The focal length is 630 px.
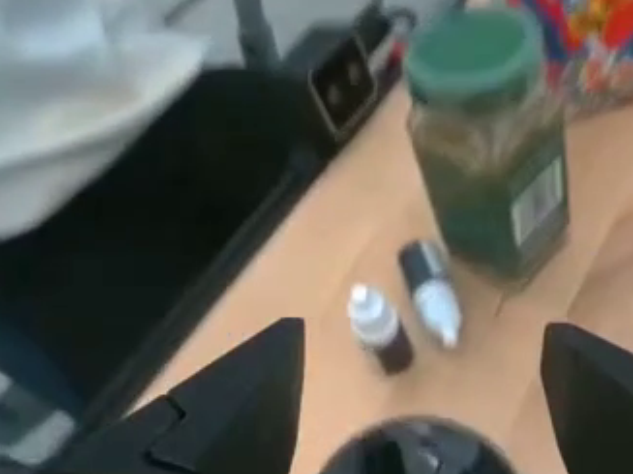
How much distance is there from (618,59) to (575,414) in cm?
23.9

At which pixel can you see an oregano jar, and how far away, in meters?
[492, 146], 0.198 meters

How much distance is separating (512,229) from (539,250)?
0.030 meters

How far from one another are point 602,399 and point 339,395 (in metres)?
0.183

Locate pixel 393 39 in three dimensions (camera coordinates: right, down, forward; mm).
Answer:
(46, -115, 362)

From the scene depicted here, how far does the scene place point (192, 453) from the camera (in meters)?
0.063

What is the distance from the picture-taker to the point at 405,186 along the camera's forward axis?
12.30 inches

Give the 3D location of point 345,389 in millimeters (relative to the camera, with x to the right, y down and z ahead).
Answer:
(12, 62, 256)

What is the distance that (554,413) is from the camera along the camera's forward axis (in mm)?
96

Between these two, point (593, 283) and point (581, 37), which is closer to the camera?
point (593, 283)

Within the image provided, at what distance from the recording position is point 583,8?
0.846ft

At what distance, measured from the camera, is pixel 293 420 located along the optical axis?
9.8cm

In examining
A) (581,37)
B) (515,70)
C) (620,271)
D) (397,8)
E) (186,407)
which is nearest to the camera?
(186,407)

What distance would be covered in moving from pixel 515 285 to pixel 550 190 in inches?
1.81

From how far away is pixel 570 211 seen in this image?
0.250 m

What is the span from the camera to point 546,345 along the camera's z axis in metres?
0.101

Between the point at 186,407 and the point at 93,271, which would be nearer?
the point at 186,407

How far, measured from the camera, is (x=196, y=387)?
0.259ft
